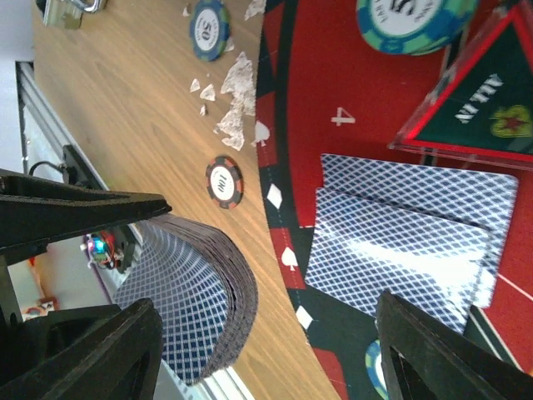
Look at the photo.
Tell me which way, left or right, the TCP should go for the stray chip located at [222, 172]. left
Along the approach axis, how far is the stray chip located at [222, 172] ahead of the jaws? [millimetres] 155
